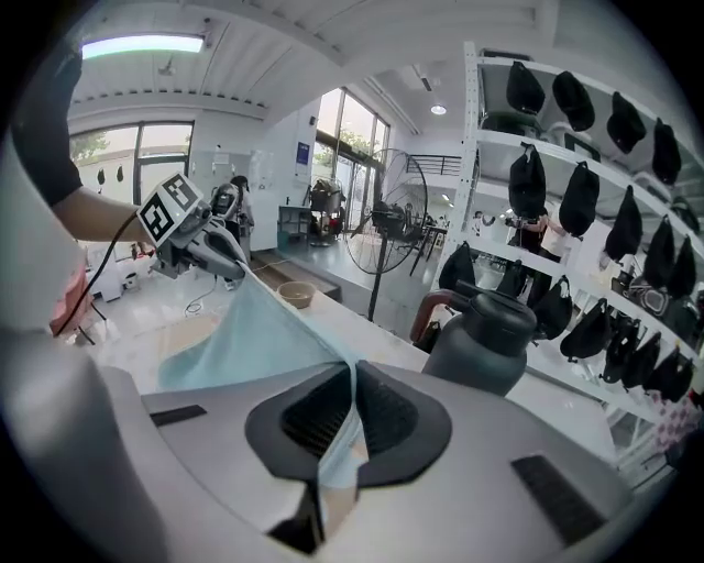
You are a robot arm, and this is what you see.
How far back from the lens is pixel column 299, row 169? 305.9 centimetres
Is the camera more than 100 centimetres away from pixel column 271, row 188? yes
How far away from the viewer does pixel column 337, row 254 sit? 308.4 centimetres
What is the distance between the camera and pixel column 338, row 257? 289.9 centimetres
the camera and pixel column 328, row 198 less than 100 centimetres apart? no
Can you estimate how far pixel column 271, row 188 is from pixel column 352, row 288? 243.5 centimetres
